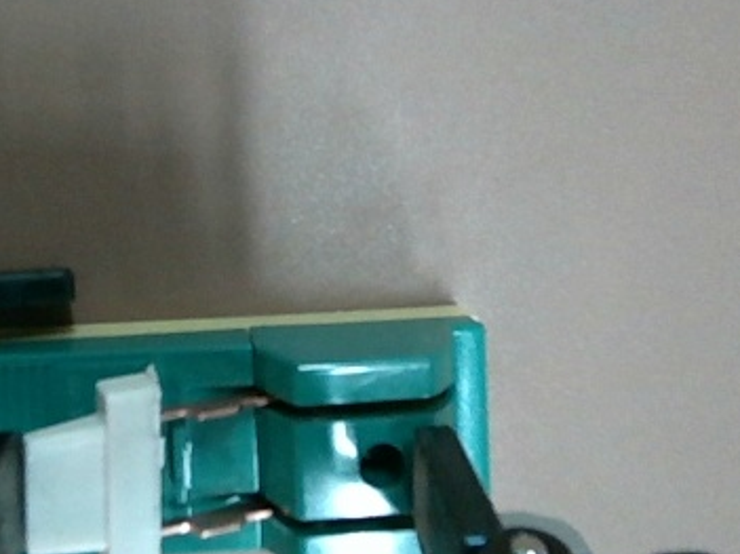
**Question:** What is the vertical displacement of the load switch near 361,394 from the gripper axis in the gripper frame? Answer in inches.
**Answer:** Moving 0.7 inches up aligns it.

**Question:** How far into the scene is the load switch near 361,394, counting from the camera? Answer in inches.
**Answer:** I'd estimate 6.1 inches.

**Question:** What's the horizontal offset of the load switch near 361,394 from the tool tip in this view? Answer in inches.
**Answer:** Around 1.1 inches right.

